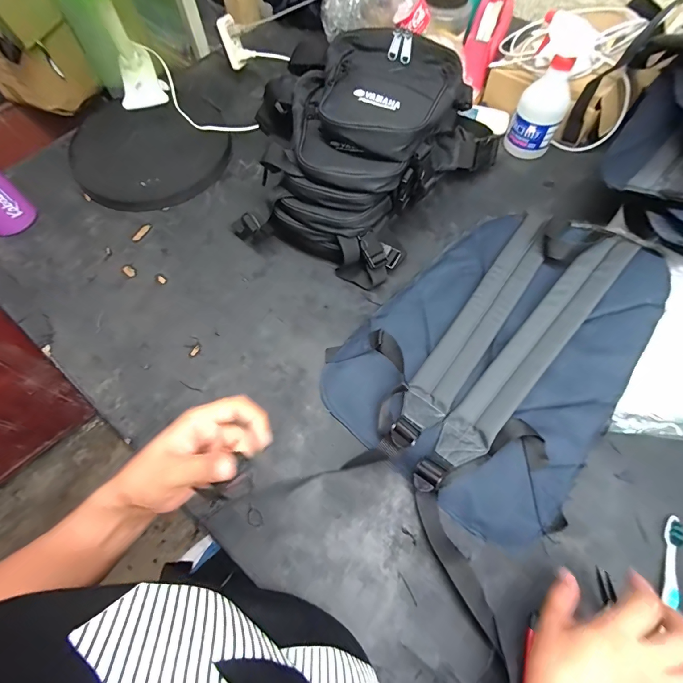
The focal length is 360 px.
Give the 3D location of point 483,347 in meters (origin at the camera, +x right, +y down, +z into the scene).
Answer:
(0.187, 0.008, 0.465)

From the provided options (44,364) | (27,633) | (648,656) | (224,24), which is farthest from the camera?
(44,364)

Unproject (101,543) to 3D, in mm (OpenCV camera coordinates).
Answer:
(-188, 158, 279)

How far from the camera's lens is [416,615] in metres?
0.358

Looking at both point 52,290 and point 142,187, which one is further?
point 142,187

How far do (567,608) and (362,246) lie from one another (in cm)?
44.9

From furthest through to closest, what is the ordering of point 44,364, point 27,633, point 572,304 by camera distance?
point 44,364 > point 572,304 > point 27,633

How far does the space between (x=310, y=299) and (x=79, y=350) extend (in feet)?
1.079

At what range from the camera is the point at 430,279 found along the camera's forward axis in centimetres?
53.4

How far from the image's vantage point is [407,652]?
34.6 centimetres

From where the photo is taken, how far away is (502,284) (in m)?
0.503

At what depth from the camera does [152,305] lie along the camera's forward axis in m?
0.533

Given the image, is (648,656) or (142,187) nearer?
(648,656)

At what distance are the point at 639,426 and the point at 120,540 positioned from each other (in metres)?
0.551

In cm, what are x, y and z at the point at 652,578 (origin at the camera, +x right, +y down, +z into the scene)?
(31.6, 24.1, 35.8)

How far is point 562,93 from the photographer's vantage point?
0.568 metres

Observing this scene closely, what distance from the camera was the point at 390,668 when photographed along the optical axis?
34.1 centimetres

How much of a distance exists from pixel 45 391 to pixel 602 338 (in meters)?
1.327

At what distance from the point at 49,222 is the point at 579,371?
33.16 inches

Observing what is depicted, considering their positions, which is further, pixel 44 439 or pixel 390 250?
pixel 44 439

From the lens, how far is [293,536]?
39.0 centimetres

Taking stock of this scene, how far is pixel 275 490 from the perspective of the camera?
41.1 centimetres

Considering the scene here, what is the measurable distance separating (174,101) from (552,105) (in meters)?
0.683
